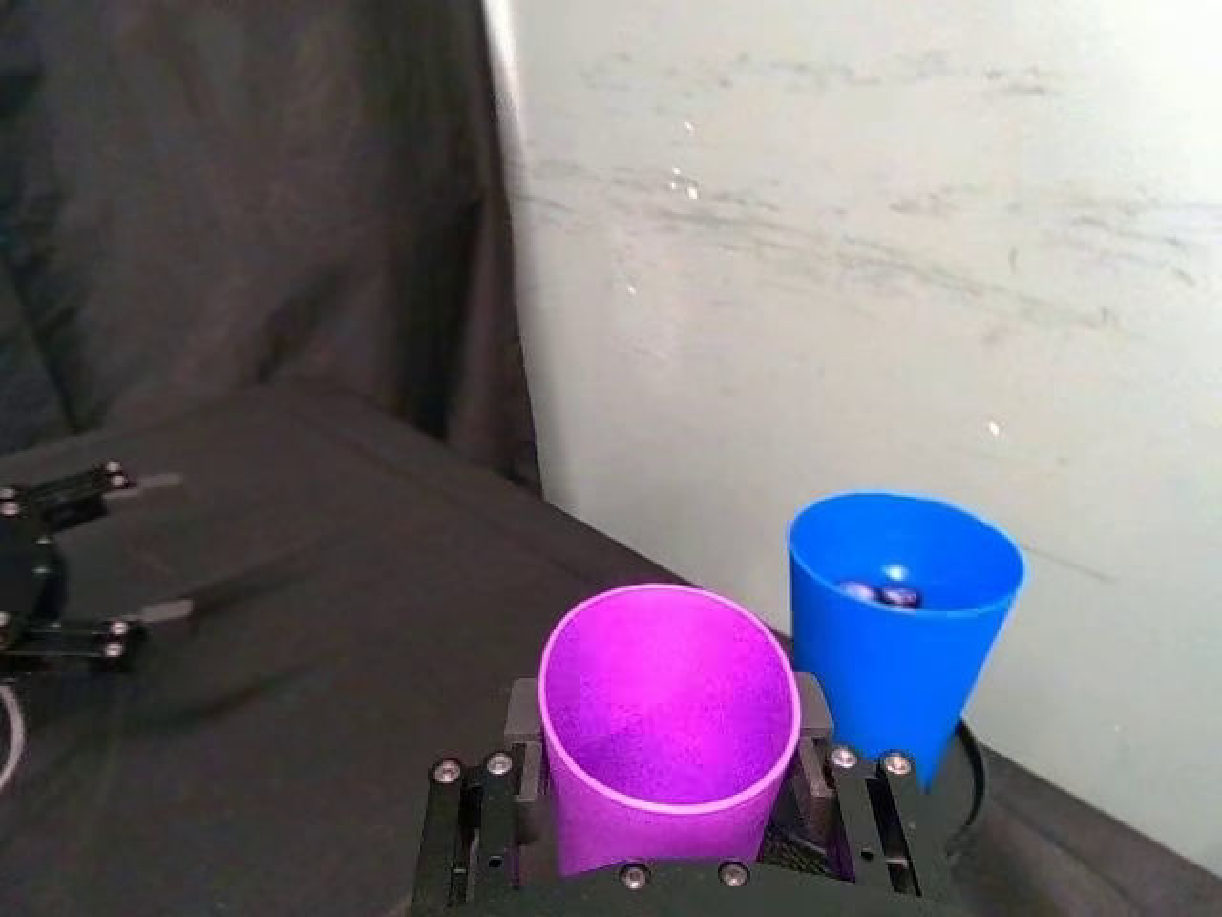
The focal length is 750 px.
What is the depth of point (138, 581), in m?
0.490
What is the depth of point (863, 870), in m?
0.121
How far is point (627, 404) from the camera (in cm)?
89.2
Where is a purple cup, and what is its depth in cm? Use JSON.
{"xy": [669, 688], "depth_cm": 17.4}
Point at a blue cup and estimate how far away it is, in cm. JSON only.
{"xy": [898, 669], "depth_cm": 19.2}
